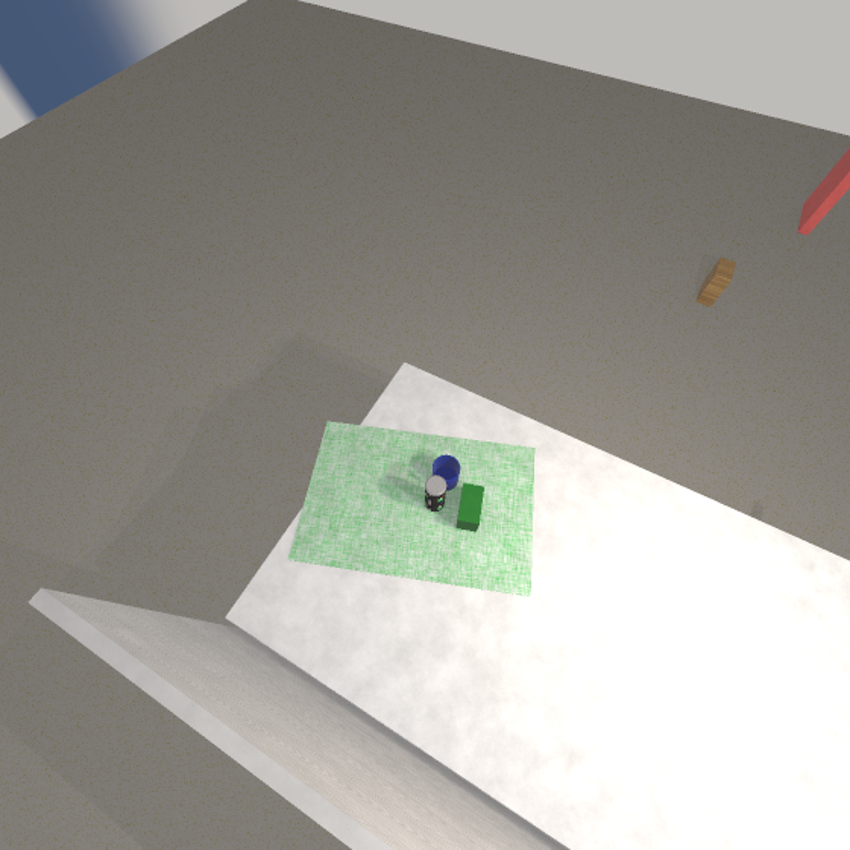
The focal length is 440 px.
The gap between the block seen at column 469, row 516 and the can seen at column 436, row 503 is 4 cm.
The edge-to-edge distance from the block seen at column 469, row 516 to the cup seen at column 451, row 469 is 2 cm.
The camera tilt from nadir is 29°.
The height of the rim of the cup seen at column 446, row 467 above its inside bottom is 7 cm.
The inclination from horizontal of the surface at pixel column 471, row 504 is 0°.
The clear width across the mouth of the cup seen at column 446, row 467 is 7 cm.
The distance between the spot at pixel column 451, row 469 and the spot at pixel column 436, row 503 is 15 cm.
